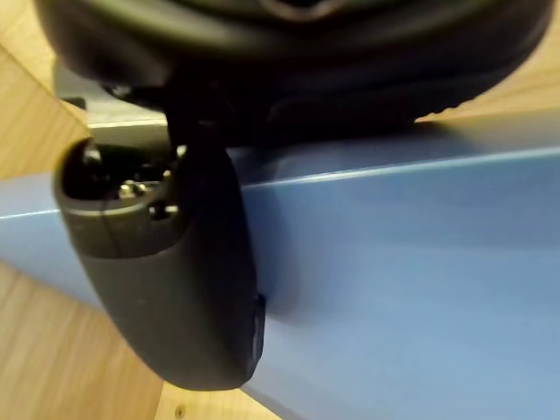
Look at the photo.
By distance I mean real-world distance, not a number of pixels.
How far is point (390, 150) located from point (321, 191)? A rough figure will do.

2 cm.

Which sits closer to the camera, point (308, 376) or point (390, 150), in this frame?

Point (390, 150).

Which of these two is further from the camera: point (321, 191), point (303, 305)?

Point (303, 305).

